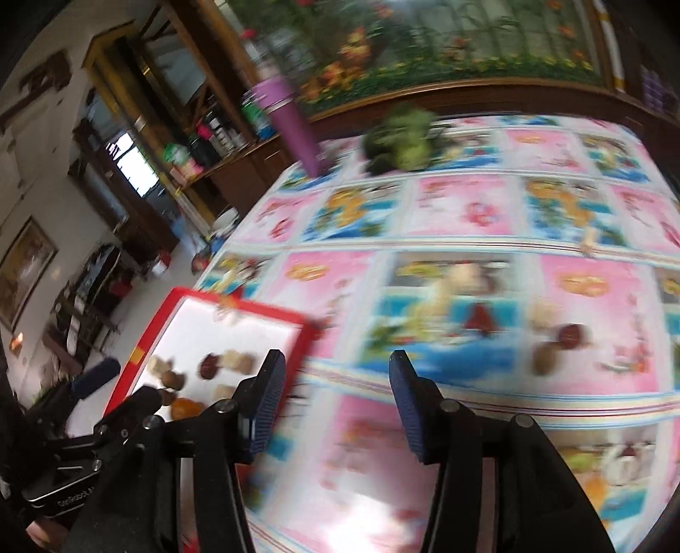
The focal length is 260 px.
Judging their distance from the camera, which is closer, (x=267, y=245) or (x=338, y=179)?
(x=267, y=245)

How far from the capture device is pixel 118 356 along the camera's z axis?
199.3 centimetres

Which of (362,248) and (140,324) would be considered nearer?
(362,248)

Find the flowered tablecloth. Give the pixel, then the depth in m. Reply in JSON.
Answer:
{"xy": [468, 213], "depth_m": 0.252}

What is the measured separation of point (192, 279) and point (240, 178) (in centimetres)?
120.4

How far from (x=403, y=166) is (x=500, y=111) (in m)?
0.919

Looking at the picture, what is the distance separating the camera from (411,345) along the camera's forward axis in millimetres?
191

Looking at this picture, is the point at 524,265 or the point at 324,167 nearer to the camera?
the point at 524,265

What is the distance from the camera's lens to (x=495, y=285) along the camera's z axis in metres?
0.188

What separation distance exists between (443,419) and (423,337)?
12.4 centimetres

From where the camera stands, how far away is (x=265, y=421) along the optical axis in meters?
0.083

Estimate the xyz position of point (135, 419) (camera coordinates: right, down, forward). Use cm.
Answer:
(-12.6, 8.2, 11.2)

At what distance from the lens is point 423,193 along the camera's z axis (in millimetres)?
306

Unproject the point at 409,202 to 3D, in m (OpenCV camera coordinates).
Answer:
(0.091, -0.106, 0.305)

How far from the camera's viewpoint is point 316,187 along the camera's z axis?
1.462ft

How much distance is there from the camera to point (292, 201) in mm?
446

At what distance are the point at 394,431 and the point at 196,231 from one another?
244.7cm

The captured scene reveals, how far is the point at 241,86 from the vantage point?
1145 mm
